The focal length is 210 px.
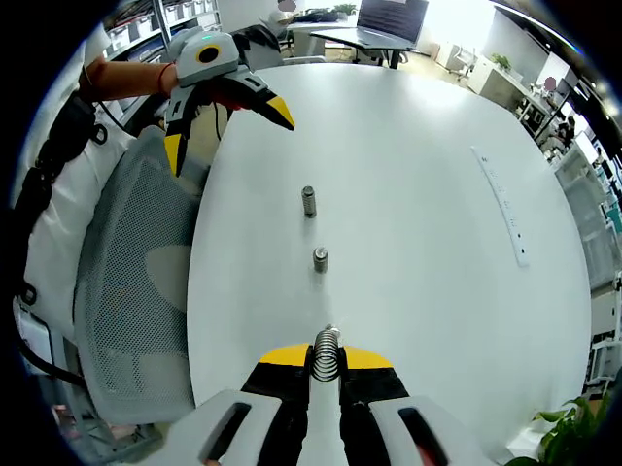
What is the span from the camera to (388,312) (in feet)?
0.78

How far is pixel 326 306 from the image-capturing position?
24.1 centimetres

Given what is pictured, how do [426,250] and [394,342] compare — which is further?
[426,250]

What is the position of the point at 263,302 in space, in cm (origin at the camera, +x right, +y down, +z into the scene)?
(-6.9, 6.7, 24.2)

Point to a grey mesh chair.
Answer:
(127, 292)

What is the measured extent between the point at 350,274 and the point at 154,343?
288mm

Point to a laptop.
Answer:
(389, 19)

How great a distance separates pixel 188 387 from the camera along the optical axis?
0.665 ft

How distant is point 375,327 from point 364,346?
0.085 feet

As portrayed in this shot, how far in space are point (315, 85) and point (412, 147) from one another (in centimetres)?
30.9

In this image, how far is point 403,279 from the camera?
251 mm

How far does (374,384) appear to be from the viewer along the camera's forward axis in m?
0.07

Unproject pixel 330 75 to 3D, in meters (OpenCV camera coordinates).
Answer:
(0.032, -0.507, 0.444)

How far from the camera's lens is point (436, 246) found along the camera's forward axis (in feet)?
0.87

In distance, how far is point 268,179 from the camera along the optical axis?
304 mm

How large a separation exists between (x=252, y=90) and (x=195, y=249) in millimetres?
229

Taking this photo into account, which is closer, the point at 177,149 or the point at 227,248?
the point at 177,149

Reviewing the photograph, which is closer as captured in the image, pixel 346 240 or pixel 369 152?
pixel 346 240

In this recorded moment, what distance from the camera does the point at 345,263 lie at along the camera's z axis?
10.17 inches
